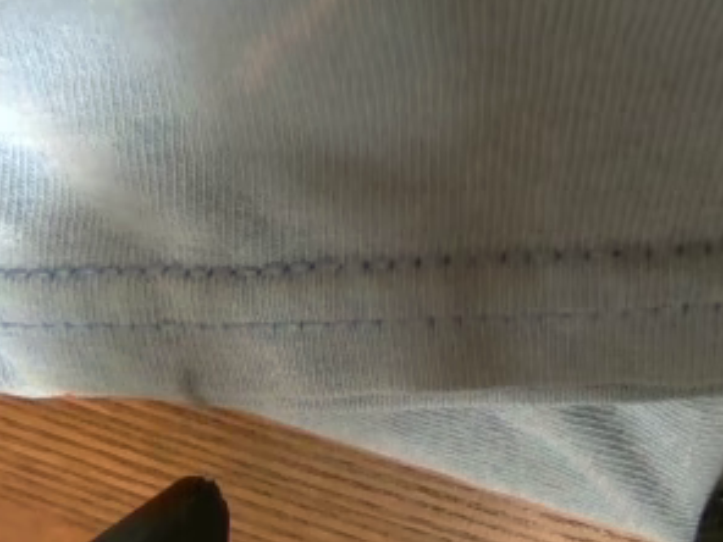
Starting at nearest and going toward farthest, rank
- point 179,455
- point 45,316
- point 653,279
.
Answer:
1. point 653,279
2. point 45,316
3. point 179,455

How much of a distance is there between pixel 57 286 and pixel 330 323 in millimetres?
33

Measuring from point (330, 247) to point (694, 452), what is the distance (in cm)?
4.7

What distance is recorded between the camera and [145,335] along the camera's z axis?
0.322 feet

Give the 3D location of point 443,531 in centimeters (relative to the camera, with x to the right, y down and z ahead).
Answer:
(1.2, 3.6, 11.0)

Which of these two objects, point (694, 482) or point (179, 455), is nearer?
point (694, 482)

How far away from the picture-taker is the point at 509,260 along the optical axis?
0.081 meters

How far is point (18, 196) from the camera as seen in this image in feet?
0.309

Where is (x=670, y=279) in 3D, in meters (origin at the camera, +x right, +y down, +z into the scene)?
(0.031, 0.001, 0.076)

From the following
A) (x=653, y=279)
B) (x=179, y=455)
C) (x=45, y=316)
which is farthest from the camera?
(x=179, y=455)

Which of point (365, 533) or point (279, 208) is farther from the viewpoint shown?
point (365, 533)

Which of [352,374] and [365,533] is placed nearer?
[352,374]

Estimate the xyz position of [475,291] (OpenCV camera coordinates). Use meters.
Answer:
(0.012, 0.002, 0.083)

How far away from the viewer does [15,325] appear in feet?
0.336

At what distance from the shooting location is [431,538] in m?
0.112

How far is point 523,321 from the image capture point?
3.25 inches

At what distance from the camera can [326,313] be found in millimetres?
89

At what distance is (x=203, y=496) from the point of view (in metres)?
0.094

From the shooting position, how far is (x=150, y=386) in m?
0.104

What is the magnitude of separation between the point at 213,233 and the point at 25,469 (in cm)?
7.1

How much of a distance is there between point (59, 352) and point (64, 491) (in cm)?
4.3

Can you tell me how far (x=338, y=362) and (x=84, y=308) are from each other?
0.031 metres
